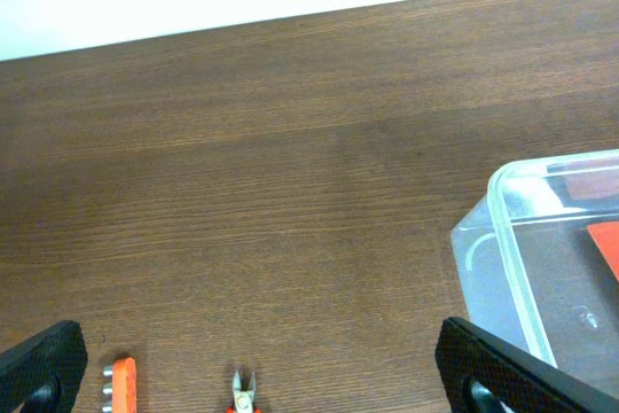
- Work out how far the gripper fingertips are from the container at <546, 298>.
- ~287 mm.
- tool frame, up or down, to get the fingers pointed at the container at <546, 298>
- Down.
